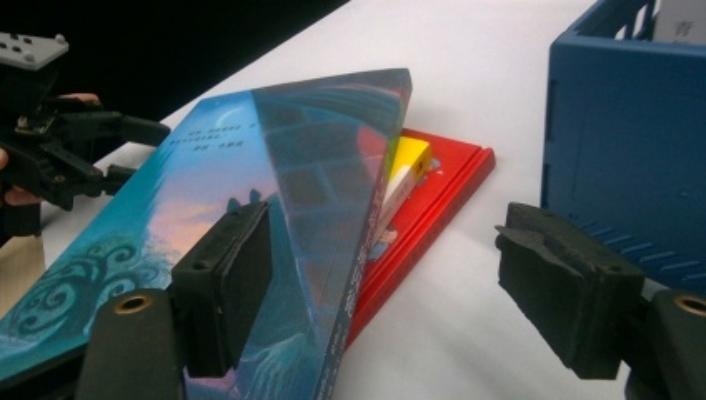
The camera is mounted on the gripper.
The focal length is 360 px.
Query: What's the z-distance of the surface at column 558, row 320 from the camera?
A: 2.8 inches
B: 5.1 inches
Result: A
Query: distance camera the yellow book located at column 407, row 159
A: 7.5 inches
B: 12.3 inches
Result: A
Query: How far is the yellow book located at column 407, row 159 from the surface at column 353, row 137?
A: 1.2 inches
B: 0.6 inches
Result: A
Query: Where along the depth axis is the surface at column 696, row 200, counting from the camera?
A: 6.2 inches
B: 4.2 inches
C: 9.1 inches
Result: B
